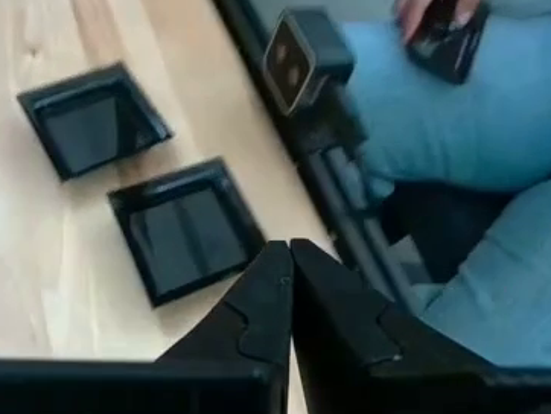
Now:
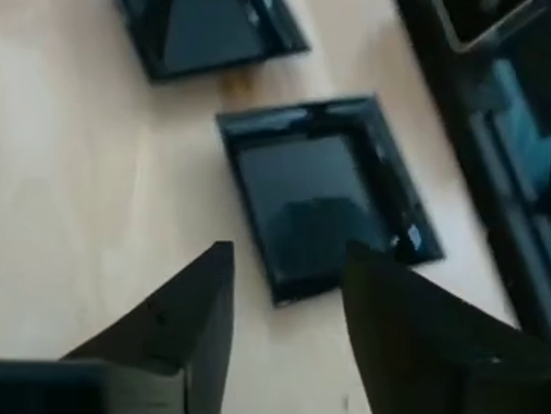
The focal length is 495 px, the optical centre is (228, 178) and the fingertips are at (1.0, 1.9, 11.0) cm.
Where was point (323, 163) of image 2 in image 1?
[193, 210]
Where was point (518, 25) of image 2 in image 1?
[315, 90]
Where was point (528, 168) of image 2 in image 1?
[354, 185]
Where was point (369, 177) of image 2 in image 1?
[228, 215]
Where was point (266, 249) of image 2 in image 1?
[152, 274]
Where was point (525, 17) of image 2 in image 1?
[316, 85]
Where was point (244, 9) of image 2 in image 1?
[129, 117]
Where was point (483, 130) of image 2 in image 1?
[319, 165]
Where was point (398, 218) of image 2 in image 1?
[247, 239]
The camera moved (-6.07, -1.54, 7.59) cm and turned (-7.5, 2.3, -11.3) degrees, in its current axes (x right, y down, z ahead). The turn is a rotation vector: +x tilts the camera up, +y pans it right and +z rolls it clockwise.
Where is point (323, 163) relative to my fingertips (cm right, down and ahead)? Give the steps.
Match in image 1: (193, 210)
Lens distortion: small
Corrected for the turn = (193, 210) rotated by (7.5, -2.3, 11.3) degrees = (174, 136)
Parallax in x = 174 - 323 = -149 px
Pixels from centre = 174 - 228 = -54 px
Depth = (focal length * move right - pixels from centre * move ahead) / parallax = (495 * (-6.07) - (-54) * 7.59) / (-149) = (-3004.65 - (-409.86)) / (-149) = -2594.79 / (-149) = 17.4 cm
Right of the camera = (x - centre x) * depth / focal length = (323 - 228) * 17.4 / 495 = 3.3 cm
Down from the camera = (y - centre y) * depth / focal length = (163 - 178) * 17.4 / 495 = -0.5 cm
Offset = (right, down, depth) - fingertips = (3.3, -0.5, 17.4) - (1.0, 1.9, 11.0) = (2.3, -2.4, 6.4) cm
Between the fingers? no
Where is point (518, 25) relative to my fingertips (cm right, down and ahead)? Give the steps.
Match in image 1: (315, 90)
Lens distortion: small
Corrected for the turn = (315, 90) rotated by (7.5, -2.3, 11.3) degrees = (319, 40)
Parallax in x = 319 - 518 = -199 px
Pixels from centre = 319 - 228 = 91 px
Depth = (focal length * move right - pixels from centre * move ahead) / parallax = (495 * (-6.07) - 91 * 7.59) / (-199) = (-3004.65 - 690.69) / (-199) = -3695.34 / (-199) = 18.6 cm
Right of the camera ~ 11.1 cm
Down from the camera ~ -5.8 cm
Offset = (right, down, depth) - fingertips = (11.1, -5.8, 18.6) - (1.0, 1.9, 11.0) = (10.1, -7.7, 7.6) cm
Between the fingers? no
